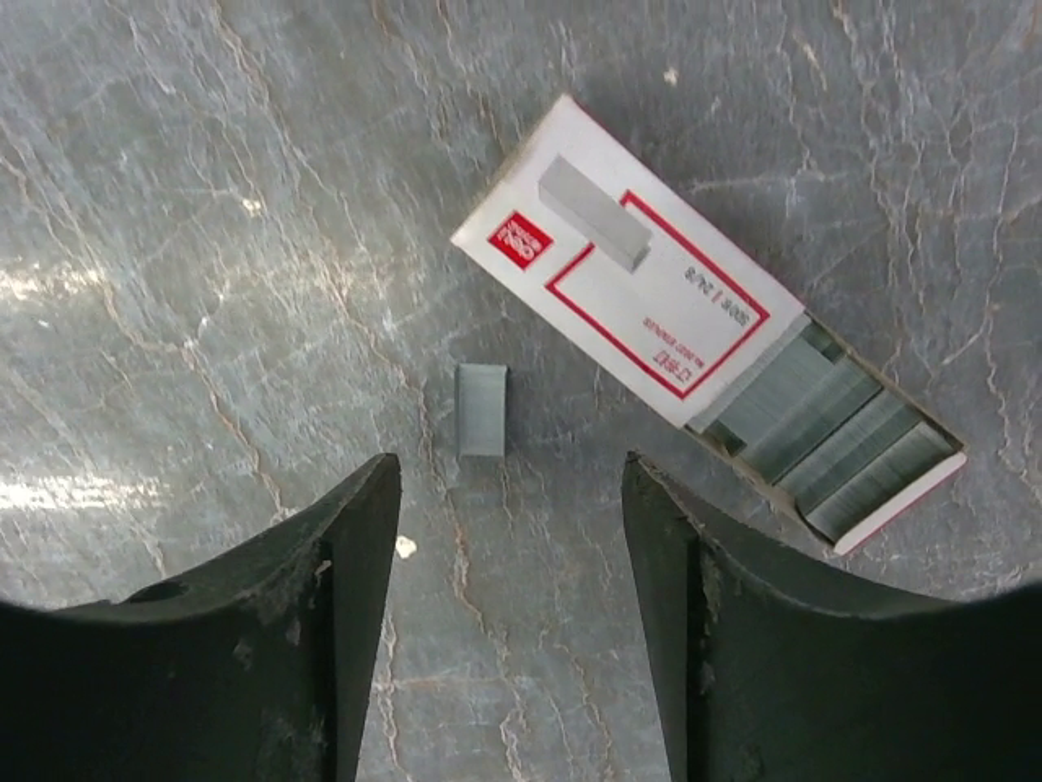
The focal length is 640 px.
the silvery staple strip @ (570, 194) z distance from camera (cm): 12
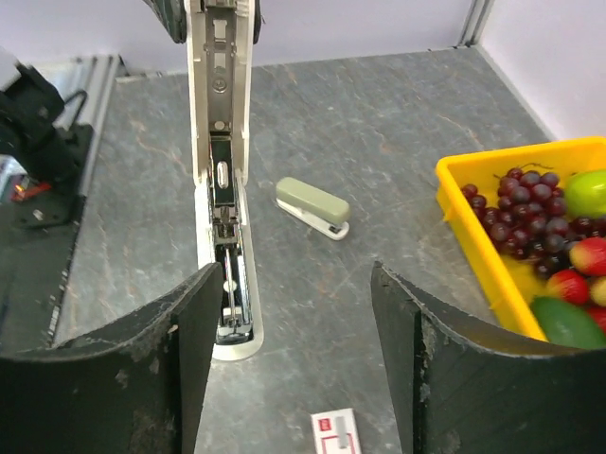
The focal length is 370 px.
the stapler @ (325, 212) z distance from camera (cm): 44
